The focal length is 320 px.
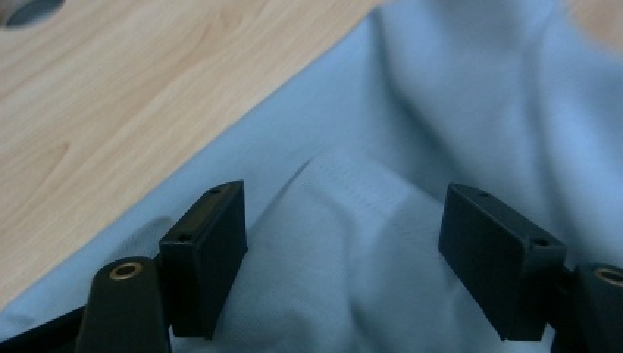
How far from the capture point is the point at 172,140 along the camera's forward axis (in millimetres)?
148

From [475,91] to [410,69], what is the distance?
3.0 centimetres

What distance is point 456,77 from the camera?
141mm

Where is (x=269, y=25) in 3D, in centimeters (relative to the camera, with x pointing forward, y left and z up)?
(17.5, 2.2, 8.3)

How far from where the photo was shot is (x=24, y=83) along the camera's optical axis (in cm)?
16.3

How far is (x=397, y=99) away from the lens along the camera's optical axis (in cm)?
14.0

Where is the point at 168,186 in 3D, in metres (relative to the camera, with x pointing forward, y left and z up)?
(0.134, 0.060, -0.004)

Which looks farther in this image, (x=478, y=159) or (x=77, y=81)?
(x=77, y=81)

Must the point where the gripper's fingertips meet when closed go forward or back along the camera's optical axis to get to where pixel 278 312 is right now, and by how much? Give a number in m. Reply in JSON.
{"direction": "back", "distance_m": 0.018}

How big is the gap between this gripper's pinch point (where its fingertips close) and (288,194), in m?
0.019

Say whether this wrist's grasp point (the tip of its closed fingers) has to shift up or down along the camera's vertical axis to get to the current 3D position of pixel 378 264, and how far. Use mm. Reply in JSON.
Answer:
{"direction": "down", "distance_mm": 20}

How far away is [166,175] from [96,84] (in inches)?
2.69

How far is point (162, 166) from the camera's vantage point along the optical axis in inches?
5.65

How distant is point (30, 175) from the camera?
143 millimetres

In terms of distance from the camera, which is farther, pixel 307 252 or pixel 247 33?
pixel 247 33

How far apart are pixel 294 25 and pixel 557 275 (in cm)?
16.2

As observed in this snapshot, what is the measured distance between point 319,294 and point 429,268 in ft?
0.112

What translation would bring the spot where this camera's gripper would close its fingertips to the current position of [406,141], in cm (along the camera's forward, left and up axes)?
(1.8, -2.9, 2.1)

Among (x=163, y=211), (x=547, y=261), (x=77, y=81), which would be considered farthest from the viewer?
(x=77, y=81)

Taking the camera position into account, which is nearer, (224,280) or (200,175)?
(224,280)

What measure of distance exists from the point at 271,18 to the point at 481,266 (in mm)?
161

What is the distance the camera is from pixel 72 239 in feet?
0.431

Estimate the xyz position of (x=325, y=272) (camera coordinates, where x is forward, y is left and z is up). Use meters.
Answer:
(0.097, -0.005, -0.030)

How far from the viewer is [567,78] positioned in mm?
137

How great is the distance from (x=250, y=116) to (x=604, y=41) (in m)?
0.190

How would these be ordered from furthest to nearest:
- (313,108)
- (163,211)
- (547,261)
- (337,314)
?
1. (313,108)
2. (163,211)
3. (337,314)
4. (547,261)

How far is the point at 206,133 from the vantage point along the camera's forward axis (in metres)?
0.150
